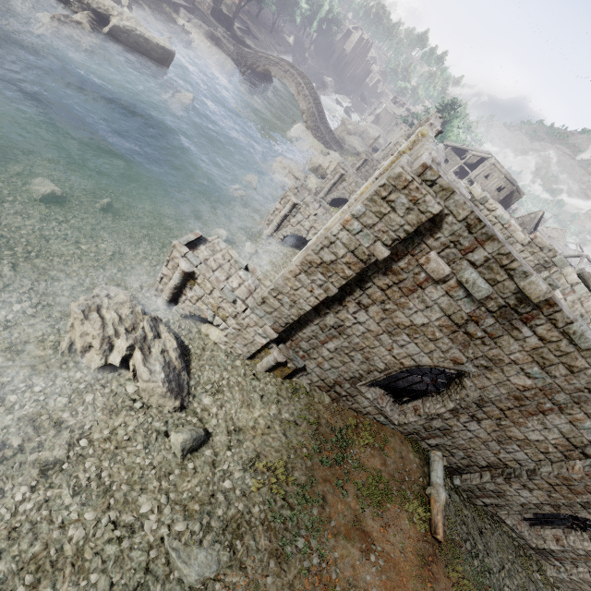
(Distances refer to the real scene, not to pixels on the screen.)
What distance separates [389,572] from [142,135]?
81.8 feet

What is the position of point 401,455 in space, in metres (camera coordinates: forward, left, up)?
(9.93, -3.55, -5.38)

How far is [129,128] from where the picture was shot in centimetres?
1938

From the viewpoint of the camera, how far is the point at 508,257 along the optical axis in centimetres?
646

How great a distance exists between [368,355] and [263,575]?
19.8 ft

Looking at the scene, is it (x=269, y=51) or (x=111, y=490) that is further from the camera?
(x=269, y=51)

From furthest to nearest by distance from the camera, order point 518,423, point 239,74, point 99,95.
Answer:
1. point 239,74
2. point 99,95
3. point 518,423

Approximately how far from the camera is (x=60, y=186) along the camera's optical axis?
13.3 m

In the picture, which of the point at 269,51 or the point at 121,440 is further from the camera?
the point at 269,51

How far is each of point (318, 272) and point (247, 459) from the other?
5734mm

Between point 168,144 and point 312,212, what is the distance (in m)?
12.1

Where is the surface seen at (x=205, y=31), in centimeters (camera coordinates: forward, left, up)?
(3394, 1034, 3028)

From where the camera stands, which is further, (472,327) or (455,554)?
(455,554)

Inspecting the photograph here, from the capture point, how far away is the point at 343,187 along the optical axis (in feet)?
84.1

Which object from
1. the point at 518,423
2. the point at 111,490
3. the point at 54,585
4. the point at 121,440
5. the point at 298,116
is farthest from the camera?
the point at 298,116

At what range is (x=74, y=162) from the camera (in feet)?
48.5

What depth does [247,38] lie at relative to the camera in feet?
151

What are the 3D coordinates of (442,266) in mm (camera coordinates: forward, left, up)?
(7004, -3491, 689)

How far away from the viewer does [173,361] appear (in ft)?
31.8

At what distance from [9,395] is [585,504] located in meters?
16.9

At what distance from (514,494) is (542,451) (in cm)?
215

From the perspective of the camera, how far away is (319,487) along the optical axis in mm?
8625

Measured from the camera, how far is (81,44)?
19.3m
